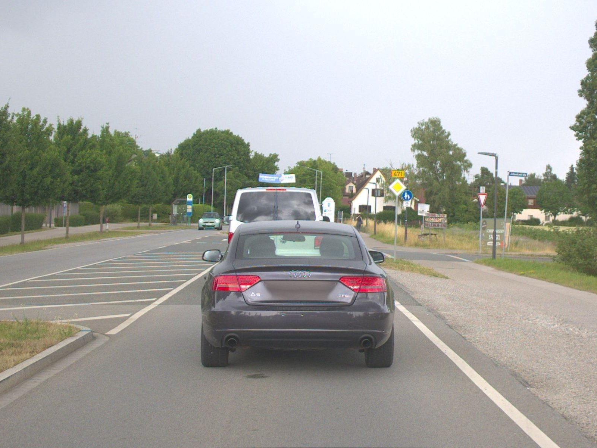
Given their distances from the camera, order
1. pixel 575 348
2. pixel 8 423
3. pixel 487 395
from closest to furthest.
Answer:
1. pixel 8 423
2. pixel 487 395
3. pixel 575 348

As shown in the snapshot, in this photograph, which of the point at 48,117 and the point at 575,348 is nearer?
the point at 575,348

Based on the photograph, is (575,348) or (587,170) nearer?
(575,348)

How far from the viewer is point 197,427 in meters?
8.87

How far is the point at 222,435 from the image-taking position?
854 centimetres

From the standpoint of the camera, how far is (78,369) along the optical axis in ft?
39.7

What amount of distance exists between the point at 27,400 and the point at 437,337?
635 cm

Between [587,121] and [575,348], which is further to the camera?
[587,121]

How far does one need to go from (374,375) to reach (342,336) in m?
0.82

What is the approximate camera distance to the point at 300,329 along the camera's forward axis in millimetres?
10995

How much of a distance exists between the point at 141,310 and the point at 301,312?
27.2 ft

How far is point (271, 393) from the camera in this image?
10.6 meters

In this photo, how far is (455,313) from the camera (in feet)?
66.2

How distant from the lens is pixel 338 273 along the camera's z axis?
11114 mm

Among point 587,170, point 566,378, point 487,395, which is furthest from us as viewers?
point 587,170

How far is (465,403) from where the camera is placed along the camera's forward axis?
1001 centimetres

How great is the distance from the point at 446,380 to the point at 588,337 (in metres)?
6.44

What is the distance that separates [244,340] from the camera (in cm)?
1126

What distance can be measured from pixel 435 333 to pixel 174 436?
7524mm

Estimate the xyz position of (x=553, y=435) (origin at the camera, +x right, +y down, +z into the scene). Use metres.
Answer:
(1.72, 1.42, 8.63)

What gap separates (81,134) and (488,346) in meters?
62.9

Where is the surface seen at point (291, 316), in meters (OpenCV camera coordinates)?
(-0.06, 0.77, 10.74)

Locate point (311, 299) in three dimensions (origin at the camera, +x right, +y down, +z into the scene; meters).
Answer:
(0.11, 0.66, 11.18)
